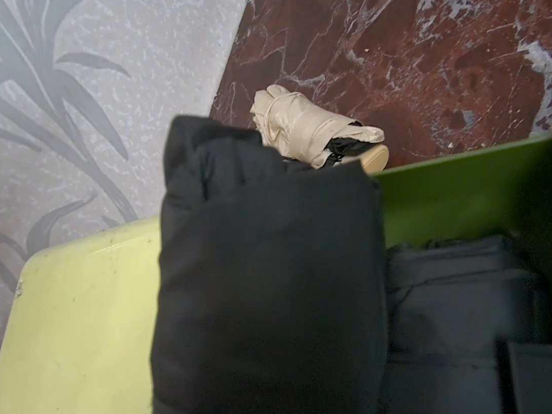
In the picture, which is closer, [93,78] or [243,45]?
[93,78]

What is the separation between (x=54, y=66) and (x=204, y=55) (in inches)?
9.35

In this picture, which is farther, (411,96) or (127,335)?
(411,96)

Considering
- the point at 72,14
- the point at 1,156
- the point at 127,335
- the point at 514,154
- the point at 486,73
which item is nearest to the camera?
the point at 514,154

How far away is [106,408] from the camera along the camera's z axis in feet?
0.401

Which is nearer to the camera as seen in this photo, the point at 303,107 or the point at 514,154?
the point at 514,154

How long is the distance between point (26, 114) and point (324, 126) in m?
0.391

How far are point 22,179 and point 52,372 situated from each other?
0.390 meters

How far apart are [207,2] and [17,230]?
453 millimetres

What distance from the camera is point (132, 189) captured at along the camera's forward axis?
0.553 m

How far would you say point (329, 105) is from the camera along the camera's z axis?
0.418 m

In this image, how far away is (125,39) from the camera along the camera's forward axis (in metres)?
0.527

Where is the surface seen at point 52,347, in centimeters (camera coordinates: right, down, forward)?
(-11.3, 6.7, 16.5)

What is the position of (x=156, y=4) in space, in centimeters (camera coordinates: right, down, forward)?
(-18.7, -29.1, 55.3)

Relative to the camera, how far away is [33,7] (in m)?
0.447

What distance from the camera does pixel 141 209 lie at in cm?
56.5

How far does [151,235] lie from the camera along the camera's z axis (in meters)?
0.143

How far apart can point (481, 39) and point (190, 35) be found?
1.469ft

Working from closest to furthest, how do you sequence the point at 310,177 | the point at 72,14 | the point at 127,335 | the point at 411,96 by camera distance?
the point at 310,177, the point at 127,335, the point at 411,96, the point at 72,14

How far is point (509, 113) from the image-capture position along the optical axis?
28.5 cm

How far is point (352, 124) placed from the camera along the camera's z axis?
336 millimetres

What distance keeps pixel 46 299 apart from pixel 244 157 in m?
0.180

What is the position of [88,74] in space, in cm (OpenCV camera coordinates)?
(-26.7, -17.4, 49.6)
